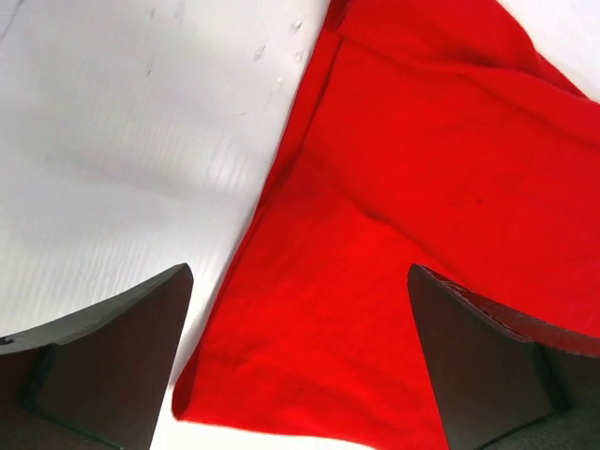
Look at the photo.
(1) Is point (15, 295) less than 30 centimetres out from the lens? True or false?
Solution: true
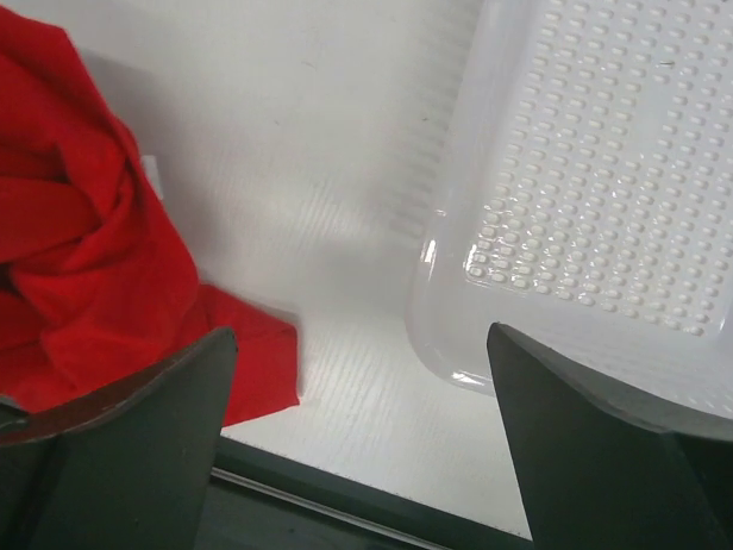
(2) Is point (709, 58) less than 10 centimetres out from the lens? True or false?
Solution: false
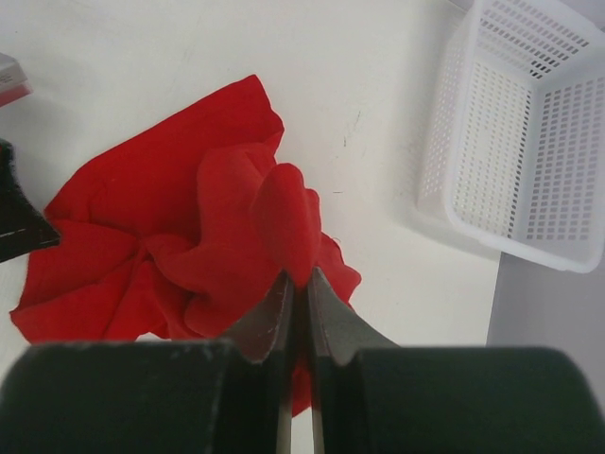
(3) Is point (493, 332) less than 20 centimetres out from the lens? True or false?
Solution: false
